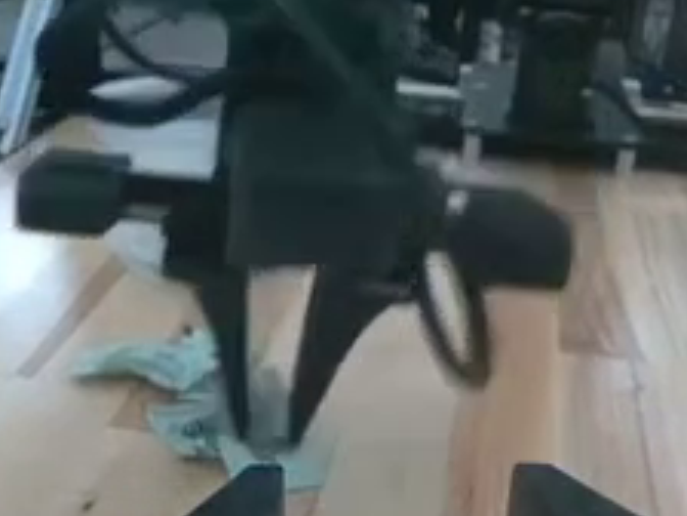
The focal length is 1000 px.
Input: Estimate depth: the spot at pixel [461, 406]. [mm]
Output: That's 411 millimeters.
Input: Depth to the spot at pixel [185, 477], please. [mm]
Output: Estimated at 354 millimeters.
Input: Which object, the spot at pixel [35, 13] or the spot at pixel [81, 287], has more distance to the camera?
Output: the spot at pixel [35, 13]
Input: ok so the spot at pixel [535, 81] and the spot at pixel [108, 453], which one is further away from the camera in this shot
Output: The spot at pixel [535, 81] is the more distant one.
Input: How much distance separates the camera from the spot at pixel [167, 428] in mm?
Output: I'd say 375 millimeters.
